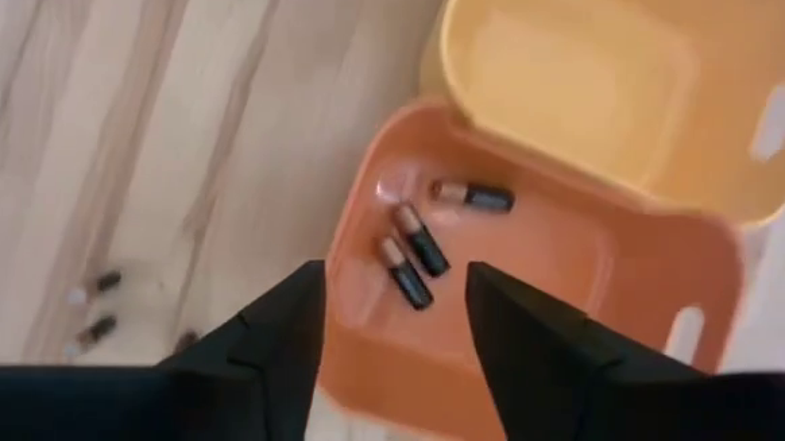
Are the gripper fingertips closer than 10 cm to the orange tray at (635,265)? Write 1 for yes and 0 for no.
0

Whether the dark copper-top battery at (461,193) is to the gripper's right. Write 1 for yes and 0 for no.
1

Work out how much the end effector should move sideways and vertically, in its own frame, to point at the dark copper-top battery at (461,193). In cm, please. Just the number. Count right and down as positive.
(4.9, 2.9)

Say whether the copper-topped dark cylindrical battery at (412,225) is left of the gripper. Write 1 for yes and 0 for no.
0

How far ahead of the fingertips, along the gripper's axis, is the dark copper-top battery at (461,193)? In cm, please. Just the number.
14.3

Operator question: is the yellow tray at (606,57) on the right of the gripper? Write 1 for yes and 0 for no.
1

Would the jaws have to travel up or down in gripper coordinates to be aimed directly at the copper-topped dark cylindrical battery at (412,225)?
down

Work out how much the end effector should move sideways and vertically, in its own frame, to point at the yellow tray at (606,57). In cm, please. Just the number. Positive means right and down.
(14.9, -4.5)

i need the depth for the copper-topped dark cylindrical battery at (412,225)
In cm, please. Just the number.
25.3

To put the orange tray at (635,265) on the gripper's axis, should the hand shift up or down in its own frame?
down

